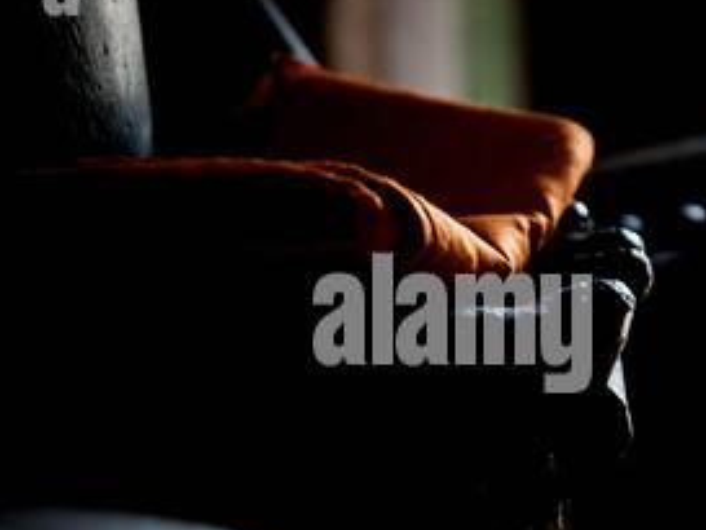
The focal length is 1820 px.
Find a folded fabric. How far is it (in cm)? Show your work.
Pixel: (265, 210)
Opposite edges: (21, 179), (528, 252)
Apparent span = √((528 − 21)² + (252 − 179)²) = 512 px
Physical span ≈ 21.9 cm
Distance = focal length × physical span ÷ apparent span = 1820 × 21.9 ÷ 512 = 77.8 cm
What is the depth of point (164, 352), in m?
0.77
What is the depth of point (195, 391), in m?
0.77
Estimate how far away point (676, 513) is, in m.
1.07
